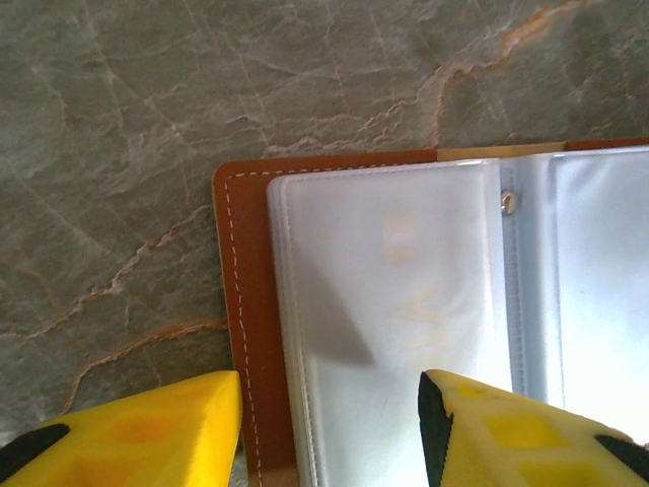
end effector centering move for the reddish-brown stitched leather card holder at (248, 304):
left 2 centimeters, up 2 centimeters
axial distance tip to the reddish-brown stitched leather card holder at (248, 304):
1 centimeter
